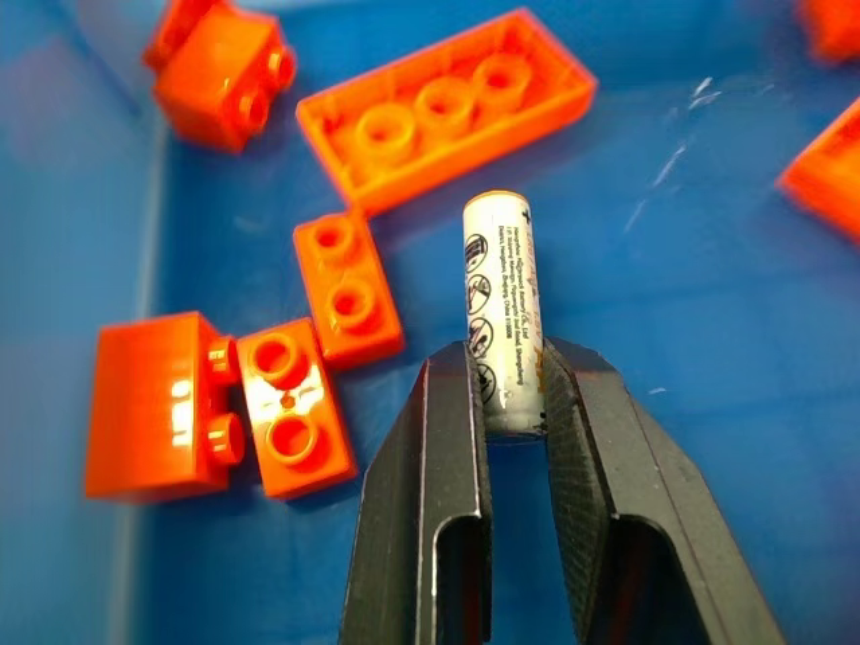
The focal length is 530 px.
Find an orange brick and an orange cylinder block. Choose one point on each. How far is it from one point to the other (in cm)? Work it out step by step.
Orange brick: at (359, 329), depth ≈ 11.0 cm
Orange cylinder block: at (165, 436), depth ≈ 9.8 cm
Gap in the image plane ≈ 4.0 cm
Depth gap = 11.0 - 9.8 = 1.2 cm
Distance = √(gap in the image plane² + depth gap²) = √(4.0² + 1.2²) = 4.2 cm
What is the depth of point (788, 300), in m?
0.120
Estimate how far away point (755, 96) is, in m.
0.144
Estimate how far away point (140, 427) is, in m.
0.098
